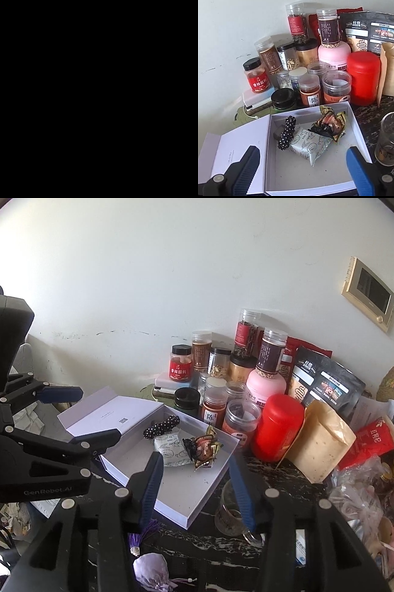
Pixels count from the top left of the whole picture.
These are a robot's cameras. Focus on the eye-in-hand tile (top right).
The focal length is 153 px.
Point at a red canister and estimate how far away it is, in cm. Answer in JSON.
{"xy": [364, 77], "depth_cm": 39.7}
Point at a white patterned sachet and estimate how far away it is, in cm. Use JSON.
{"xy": [311, 145], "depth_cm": 34.5}
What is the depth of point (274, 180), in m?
0.331
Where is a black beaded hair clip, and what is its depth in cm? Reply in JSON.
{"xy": [287, 132], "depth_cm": 37.0}
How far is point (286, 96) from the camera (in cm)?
44.7
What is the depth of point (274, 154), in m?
0.375
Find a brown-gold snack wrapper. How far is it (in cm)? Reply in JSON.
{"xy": [330, 123], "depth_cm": 37.1}
